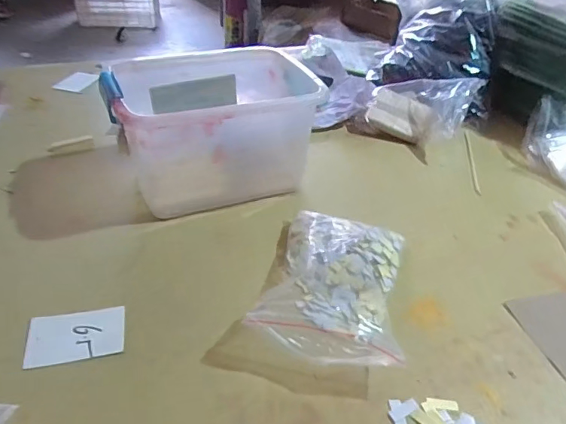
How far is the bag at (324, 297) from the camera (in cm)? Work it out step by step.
Endpoints: (244, 318), (389, 318)
Real span ≈ 16.6 cm
Span in pixels = 389 − 244 = 145 px
Focal length ≈ 470 px
Depth = focal length × real span ÷ span in pixels = 470 × 16.6 ÷ 145 = 53.8 cm
